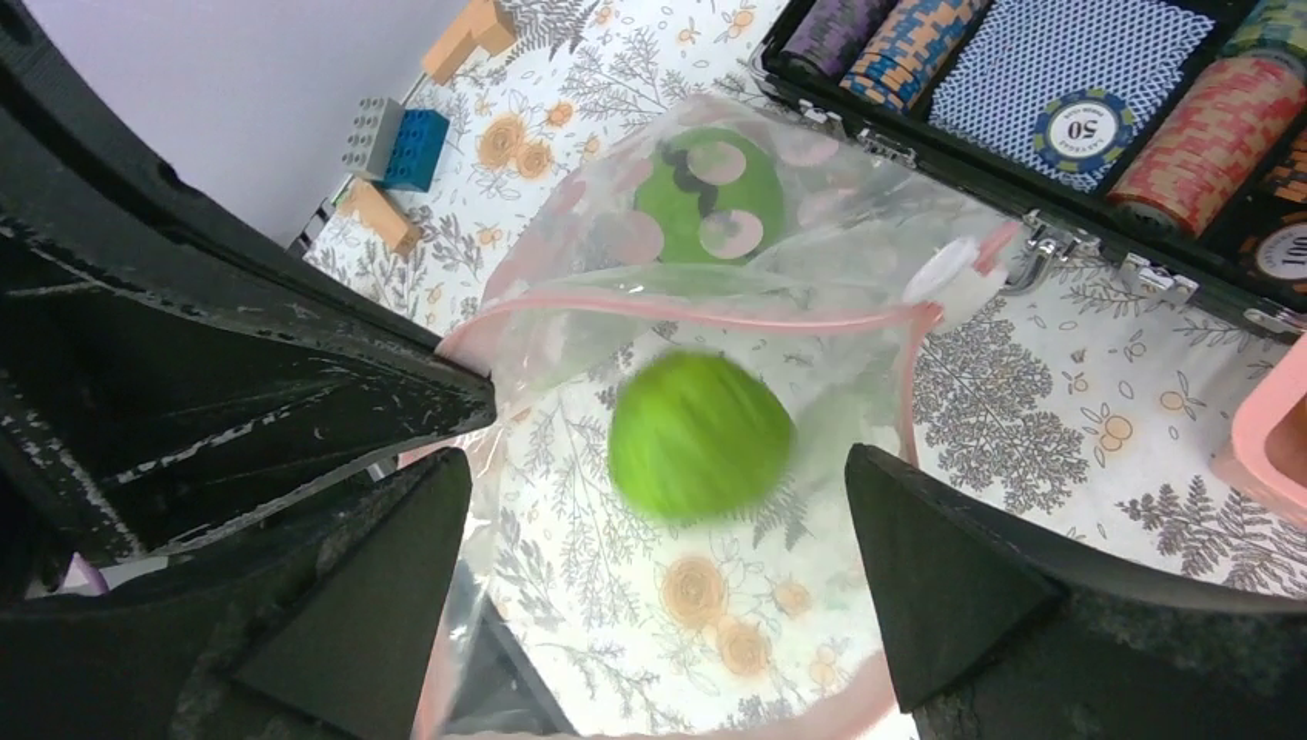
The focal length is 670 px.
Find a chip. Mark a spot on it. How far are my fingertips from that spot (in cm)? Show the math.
Where the fingertips would meet: at (656, 460), depth ≈ 14.9 cm
Chip: at (1087, 122), depth ≈ 30.7 cm
Forward = object depth - fingertip depth = 30.7 - 14.9 = 15.8 cm
Right of the fingertips ≈ 20.0 cm
Down from the fingertips ≈ -13.7 cm
Distance = sqrt(forward^2 + right^2 + down^2) = sqrt(15.8^2 + 20.0^2 + (-13.7)^2) = 28.9 cm
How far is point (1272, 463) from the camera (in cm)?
21.5
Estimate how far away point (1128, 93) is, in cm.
30.5
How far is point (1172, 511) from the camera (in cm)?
29.0
